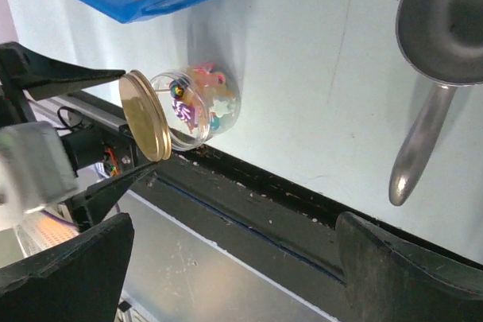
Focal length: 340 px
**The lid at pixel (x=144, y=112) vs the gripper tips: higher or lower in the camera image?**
higher

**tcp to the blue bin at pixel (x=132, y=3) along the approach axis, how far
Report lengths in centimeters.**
26.7cm

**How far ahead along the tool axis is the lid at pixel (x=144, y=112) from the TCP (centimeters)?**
14.8cm

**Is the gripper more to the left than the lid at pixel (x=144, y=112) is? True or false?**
false

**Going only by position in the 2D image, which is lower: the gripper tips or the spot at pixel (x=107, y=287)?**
the spot at pixel (x=107, y=287)

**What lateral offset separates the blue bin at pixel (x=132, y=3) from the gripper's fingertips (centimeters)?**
left: 10.1cm

